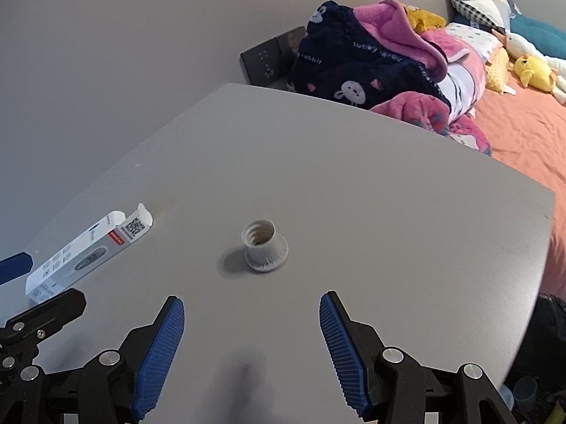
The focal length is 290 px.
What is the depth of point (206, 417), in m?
0.151
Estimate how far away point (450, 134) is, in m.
0.462
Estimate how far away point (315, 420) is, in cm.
13.4
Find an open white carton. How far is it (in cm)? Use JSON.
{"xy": [90, 255], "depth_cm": 25.4}
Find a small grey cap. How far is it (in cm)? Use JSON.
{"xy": [265, 246], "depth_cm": 18.9}
